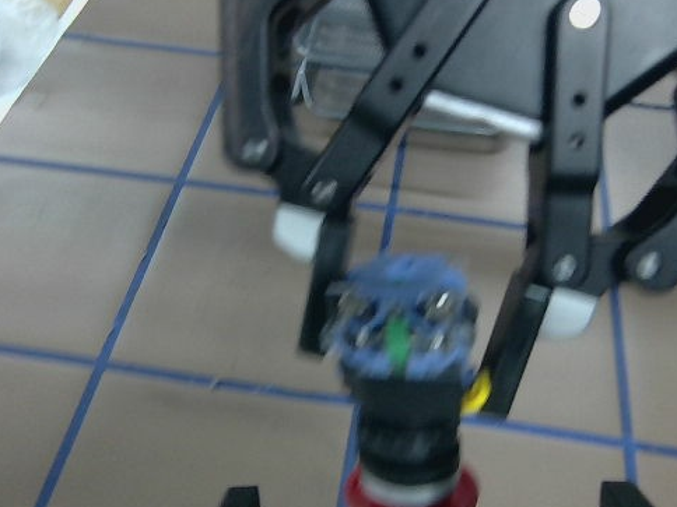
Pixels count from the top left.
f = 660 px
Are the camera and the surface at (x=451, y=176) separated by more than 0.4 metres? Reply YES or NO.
YES
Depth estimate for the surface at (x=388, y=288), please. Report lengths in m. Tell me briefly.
Depth: 0.167 metres.
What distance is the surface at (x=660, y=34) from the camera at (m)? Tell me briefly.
Close to 0.142 metres.
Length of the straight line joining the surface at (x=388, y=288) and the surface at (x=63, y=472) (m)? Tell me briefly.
Just about 0.454 metres.
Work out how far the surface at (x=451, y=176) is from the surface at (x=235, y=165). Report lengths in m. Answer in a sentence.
The distance is about 0.553 metres.
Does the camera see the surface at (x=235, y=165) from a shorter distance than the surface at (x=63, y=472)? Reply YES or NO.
YES
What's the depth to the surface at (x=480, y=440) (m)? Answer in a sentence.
The camera is 0.538 metres from the surface at (x=480, y=440).
